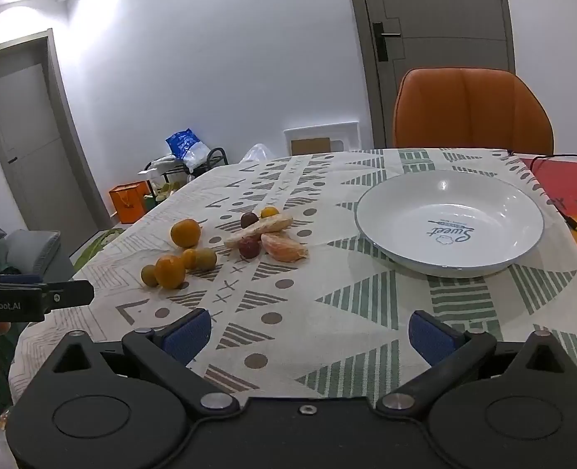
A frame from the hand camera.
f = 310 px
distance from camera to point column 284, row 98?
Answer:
1.80 meters.
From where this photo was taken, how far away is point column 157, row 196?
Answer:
Close to 2.25 meters.
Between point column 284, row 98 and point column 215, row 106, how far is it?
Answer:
Around 0.51 meters.
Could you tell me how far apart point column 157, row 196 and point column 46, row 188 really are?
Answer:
My estimate is 1.16 meters.
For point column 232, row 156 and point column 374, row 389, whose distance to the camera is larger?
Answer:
Point column 232, row 156 sits farther back.
